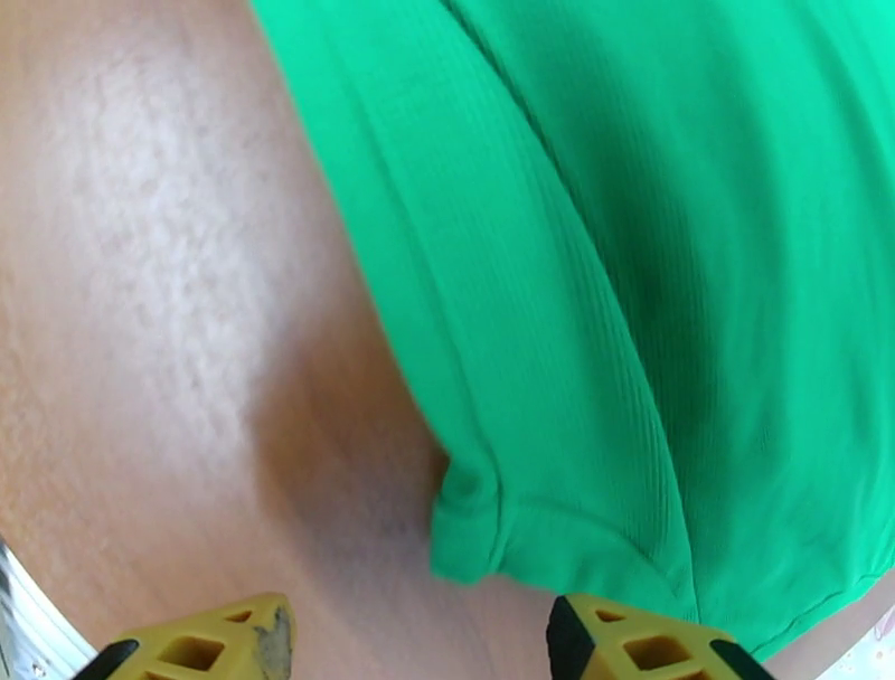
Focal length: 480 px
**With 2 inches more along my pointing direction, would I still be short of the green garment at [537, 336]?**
No.

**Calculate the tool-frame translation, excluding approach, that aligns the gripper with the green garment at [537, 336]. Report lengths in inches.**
Right 0.8 inches; up 1.9 inches.

